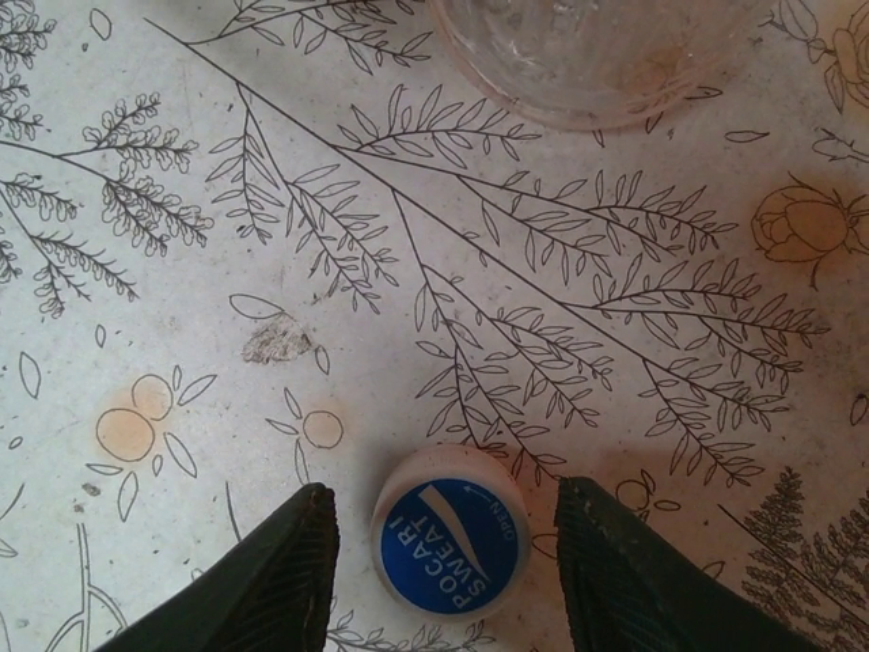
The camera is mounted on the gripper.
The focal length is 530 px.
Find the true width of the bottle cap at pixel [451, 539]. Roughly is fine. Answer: around 0.03 m
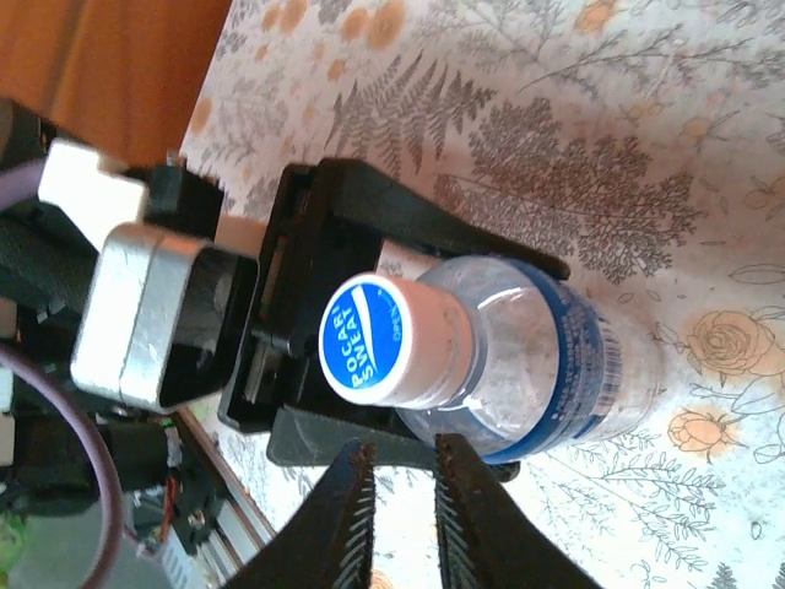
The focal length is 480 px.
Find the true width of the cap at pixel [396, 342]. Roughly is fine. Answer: around 0.04 m
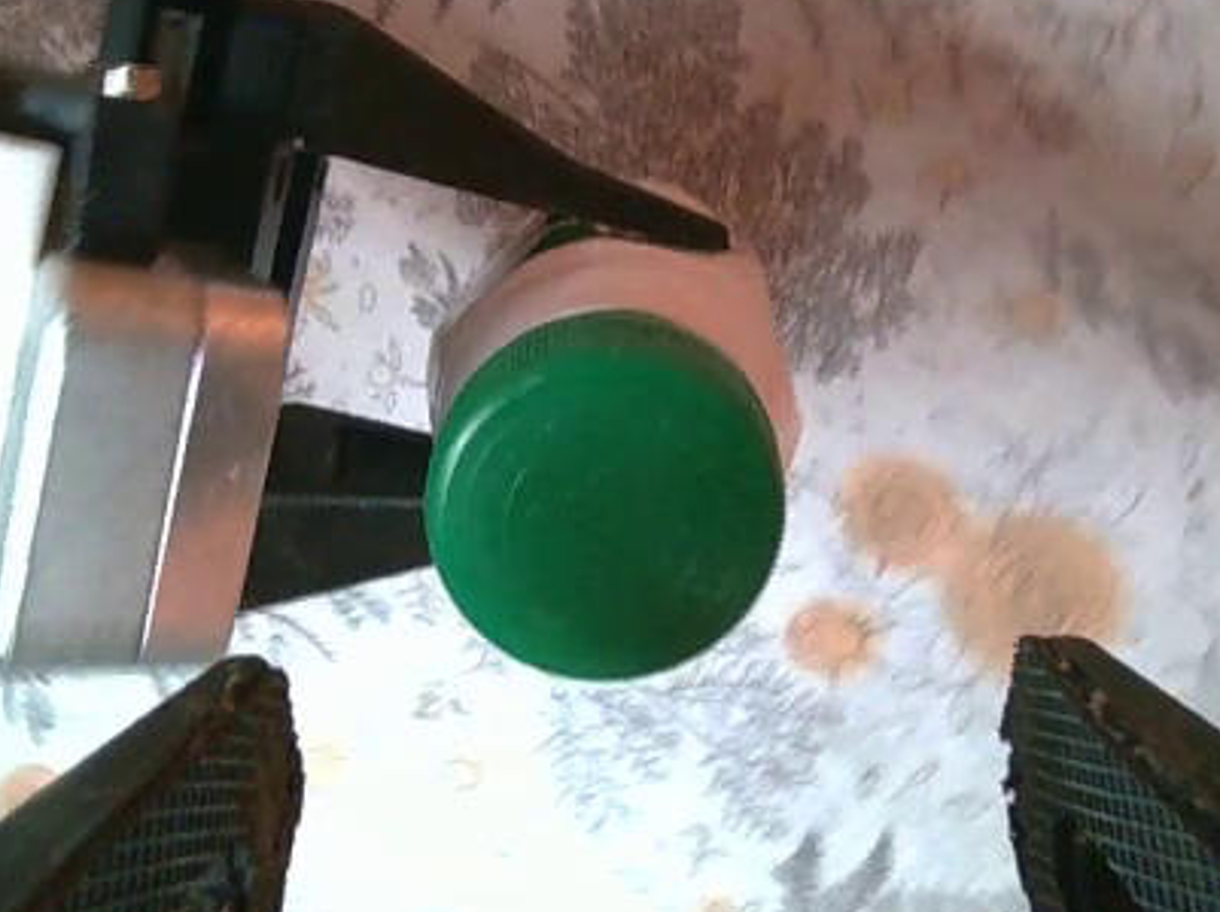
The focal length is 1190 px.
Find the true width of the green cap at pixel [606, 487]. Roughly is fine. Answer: around 0.04 m
